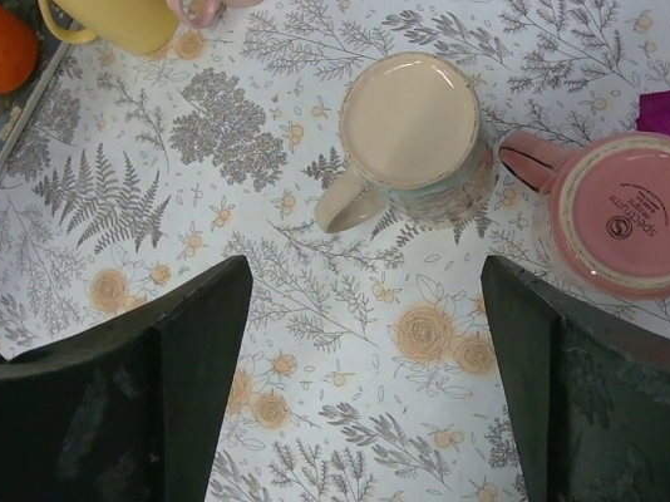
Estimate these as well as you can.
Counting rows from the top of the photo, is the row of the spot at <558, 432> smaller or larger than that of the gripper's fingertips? larger
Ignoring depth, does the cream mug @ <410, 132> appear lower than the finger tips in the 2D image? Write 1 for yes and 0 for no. 0
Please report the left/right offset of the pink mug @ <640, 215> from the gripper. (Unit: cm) 13.9 cm to the right
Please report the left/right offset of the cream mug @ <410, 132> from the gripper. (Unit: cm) 2.4 cm to the right
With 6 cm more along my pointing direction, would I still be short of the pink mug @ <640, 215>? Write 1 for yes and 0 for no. 1
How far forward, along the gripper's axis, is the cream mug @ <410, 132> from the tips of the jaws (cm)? 11.1 cm
